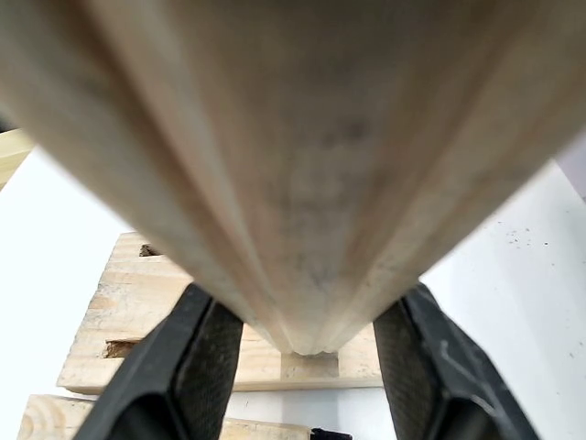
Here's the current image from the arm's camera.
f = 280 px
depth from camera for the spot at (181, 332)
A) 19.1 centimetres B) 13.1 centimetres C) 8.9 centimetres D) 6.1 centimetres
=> D
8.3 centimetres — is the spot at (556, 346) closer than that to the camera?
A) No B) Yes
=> A
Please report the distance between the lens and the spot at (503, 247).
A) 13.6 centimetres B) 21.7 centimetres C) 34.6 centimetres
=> B
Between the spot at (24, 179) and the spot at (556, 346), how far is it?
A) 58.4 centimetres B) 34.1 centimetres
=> A
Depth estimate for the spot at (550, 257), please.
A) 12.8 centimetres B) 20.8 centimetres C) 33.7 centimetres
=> B
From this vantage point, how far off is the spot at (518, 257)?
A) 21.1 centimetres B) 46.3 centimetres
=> A
